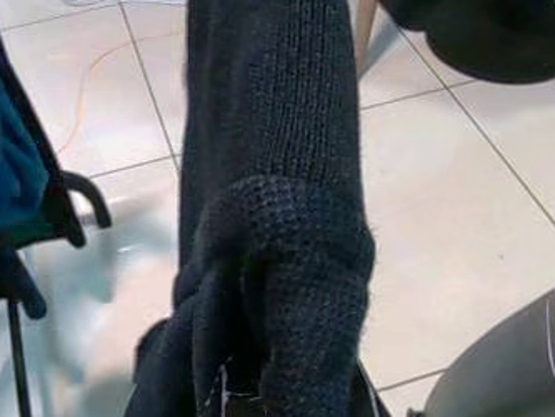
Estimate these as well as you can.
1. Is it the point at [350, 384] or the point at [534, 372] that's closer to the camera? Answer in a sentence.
The point at [350, 384] is nearer the lens.
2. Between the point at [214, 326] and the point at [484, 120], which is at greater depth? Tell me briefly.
Probably the point at [484, 120].
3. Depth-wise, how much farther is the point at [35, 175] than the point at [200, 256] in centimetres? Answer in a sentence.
It's 48.1 centimetres deeper.
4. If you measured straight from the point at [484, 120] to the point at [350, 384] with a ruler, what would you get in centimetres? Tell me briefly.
121.9 centimetres
